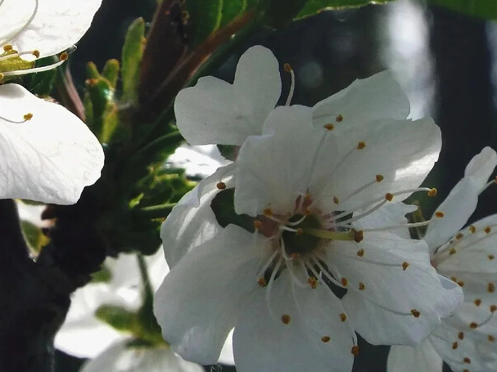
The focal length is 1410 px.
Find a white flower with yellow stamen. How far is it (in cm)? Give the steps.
Location: (305, 248)
Edges: (211, 362), (405, 103)
Apparent size = √((405 − 211)² + (362 − 103)²) = 324 px
Actual size ≈ 2.8 cm
Distance = focal length × actual size / apparent size = 1410 × 2.8 / 324 = 12.2 cm
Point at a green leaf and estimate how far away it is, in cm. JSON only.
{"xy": [133, 59], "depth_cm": 13.8}
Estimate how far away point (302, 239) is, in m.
0.13
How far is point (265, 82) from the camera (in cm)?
12.2
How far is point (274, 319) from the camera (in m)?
0.12
